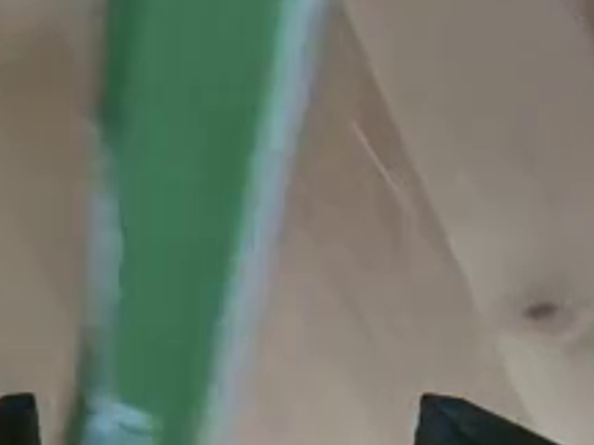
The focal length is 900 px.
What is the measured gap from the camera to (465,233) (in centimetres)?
15.7

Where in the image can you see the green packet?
(178, 183)

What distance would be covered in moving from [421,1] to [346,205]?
0.035 m

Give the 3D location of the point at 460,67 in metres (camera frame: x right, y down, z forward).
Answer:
(0.025, -0.024, 0.149)

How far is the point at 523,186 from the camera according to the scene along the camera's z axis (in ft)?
0.505

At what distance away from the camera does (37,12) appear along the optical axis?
0.497 ft

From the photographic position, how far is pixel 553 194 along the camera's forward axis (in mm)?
154

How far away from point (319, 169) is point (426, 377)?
4.3 cm

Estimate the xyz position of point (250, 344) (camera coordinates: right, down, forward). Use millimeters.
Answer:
(-9, 23, 167)

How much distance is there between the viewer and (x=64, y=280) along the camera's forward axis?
0.166 metres

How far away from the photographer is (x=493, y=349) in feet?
0.535

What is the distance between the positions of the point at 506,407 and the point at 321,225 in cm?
4.7

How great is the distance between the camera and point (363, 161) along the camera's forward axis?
15.5 cm

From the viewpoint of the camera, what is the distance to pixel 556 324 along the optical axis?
0.527 ft

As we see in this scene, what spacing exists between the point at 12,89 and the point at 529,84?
0.086 meters
